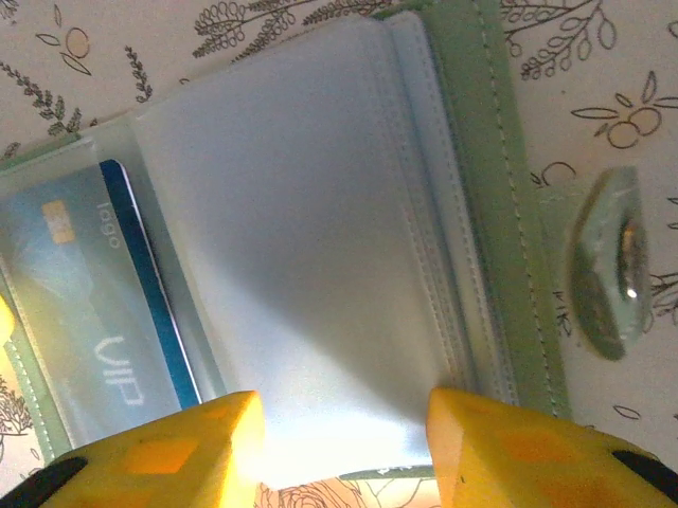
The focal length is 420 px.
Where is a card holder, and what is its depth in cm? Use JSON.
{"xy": [344, 221], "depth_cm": 8.9}
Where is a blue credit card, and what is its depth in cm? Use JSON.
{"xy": [78, 267], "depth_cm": 11.8}
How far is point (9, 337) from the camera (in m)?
0.13
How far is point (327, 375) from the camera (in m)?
0.10
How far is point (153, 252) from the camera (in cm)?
11.0
